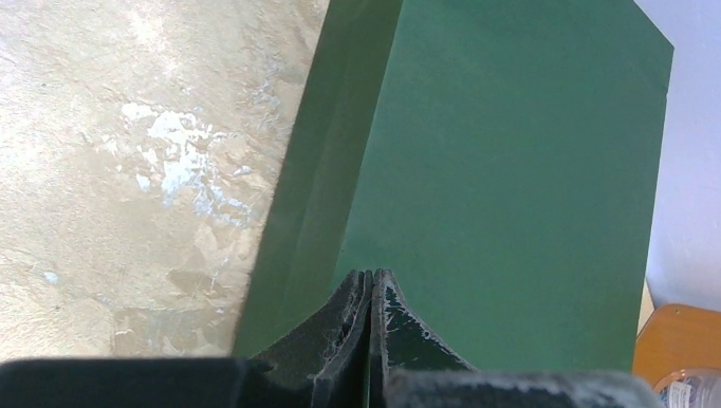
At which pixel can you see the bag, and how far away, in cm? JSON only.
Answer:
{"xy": [513, 136], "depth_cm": 22.7}

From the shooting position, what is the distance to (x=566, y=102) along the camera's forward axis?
0.25 m

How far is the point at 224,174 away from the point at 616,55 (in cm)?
24.9

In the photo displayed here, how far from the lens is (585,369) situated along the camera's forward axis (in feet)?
0.85

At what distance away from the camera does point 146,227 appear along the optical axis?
217 mm

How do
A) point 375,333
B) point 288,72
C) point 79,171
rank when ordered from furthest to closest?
point 288,72, point 79,171, point 375,333

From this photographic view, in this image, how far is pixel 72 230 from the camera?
20.2 centimetres

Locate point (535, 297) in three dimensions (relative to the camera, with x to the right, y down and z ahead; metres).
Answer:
(0.093, 0.050, 0.235)

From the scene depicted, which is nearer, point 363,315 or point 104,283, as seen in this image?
point 363,315

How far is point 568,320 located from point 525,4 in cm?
17.5

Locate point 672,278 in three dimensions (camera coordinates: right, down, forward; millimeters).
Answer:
(353, 84, 485)

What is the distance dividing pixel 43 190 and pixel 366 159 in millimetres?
134

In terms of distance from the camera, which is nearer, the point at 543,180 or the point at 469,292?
the point at 469,292

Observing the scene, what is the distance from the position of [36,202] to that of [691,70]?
18.05 inches

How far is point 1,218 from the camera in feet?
0.62

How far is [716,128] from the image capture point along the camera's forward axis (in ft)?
1.21

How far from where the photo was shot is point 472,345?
21.1 cm

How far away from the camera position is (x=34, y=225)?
0.20m
